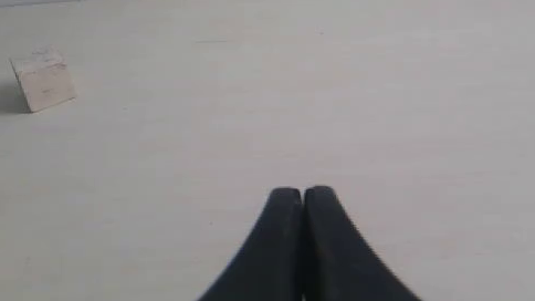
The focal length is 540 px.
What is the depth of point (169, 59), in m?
0.549
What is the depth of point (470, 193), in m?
0.375
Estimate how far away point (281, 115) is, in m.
0.459
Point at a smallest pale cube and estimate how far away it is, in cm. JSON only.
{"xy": [43, 74], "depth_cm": 47.3}
